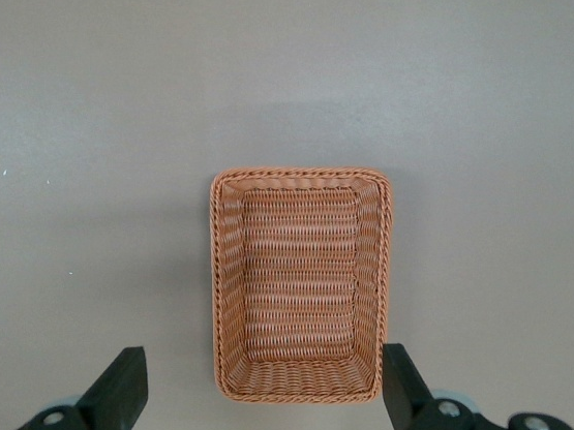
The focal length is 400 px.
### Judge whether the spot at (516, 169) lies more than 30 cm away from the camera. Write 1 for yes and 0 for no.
1

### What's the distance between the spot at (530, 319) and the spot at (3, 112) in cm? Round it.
86 cm

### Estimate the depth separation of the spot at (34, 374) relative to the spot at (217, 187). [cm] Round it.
11 cm

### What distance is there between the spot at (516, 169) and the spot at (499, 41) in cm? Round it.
18 cm

